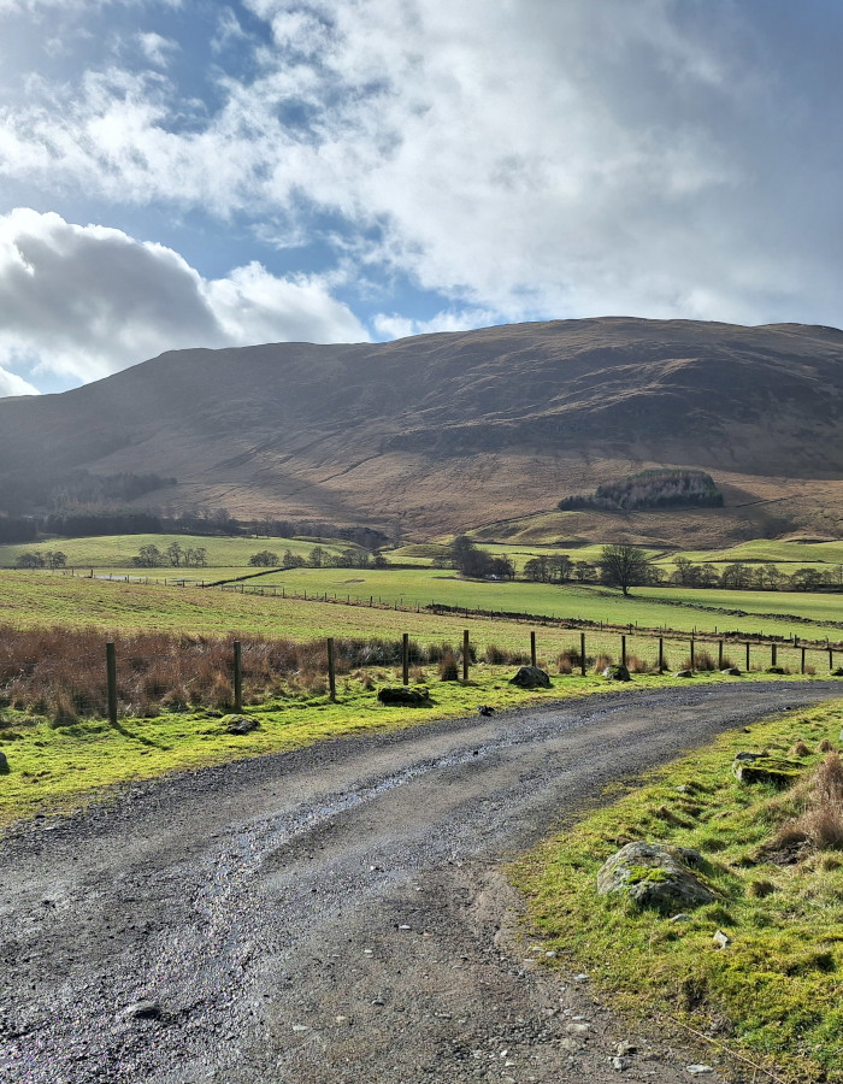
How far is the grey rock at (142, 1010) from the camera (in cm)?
564.8
